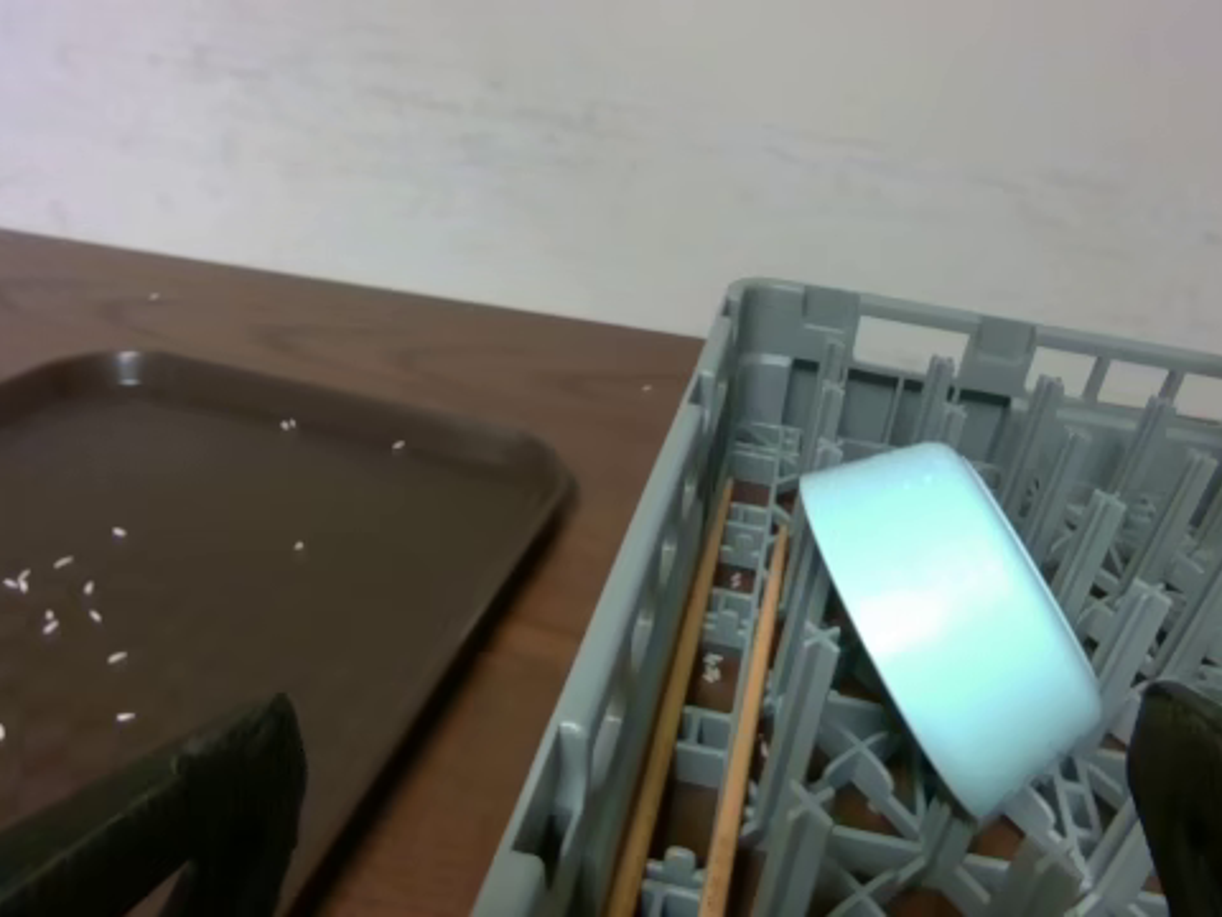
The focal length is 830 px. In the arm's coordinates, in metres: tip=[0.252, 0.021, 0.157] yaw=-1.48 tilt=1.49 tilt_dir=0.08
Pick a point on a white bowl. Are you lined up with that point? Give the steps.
White bowl: pixel (976, 650)
Spot straight below the gripper: below the image
Error right in the image ≈ 0.075 m
Error up in the image ≈ 0.098 m
Image right, in the arm's axes = (cos(yaw), sin(yaw)) = (cos(-1.48), sin(-1.48)) = (0.091, -0.996)
Image up, in the arm's axes = (-sin(yaw), cos(yaw)) = (0.996, 0.091)
Move = error right × image right + error up × image up = 0.075 × (0.091, -0.996) + 0.098 × (0.996, 0.091) = (0.104, -0.066) m
Target = tip + move = (0.252, 0.021) + (0.104, -0.066) = (0.356, -0.045) m
Distance to move = √(0.104² + (-0.066)²) = 0.123 m
Lined up (within 0.02 m)? 0.123 ≥ 0.02, so no
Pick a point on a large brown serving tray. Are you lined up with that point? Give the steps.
Large brown serving tray: pixel (314, 559)
Spot straight below the gripper: below the image
Error right in the image ≈ -0.158 m
Error up in the image ≈ 0.222 m
Image right, in the arm's axes = (cos(yaw), sin(yaw)) = (cos(-1.48), sin(-1.48)) = (0.091, -0.996)
Image up, in the arm's axes = (-sin(yaw), cos(yaw)) = (0.996, 0.091)
Move = error right × image right + error up × image up = -0.158 × (0.091, -0.996) + 0.222 × (0.996, 0.091) = (0.207, 0.178) m
Target = tip + move = (0.252, 0.021) + (0.207, 0.178) = (0.459, 0.199) m
Distance to move = √(0.207² + 0.178²) = 0.273 m
Lined up (within 0.02 m)? 0.273 ≥ 0.02, so no
